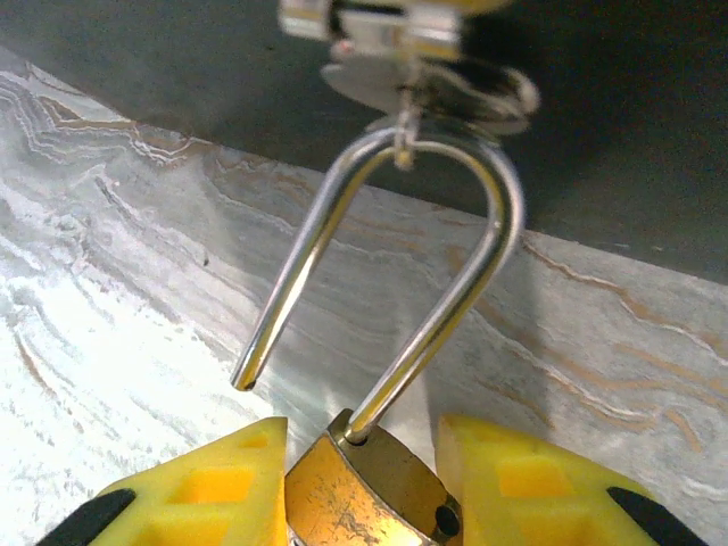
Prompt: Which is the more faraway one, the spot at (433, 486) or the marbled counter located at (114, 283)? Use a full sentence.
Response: Of the spot at (433, 486) and the marbled counter located at (114, 283), the one farther from the camera is the marbled counter located at (114, 283).

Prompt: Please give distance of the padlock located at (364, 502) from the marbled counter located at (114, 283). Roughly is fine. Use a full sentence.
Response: The Euclidean distance from the padlock located at (364, 502) to the marbled counter located at (114, 283) measures 10 centimeters.

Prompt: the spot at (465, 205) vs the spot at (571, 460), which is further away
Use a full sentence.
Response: Comparing the spot at (571, 460) and the spot at (465, 205), the more distant object is the spot at (465, 205).

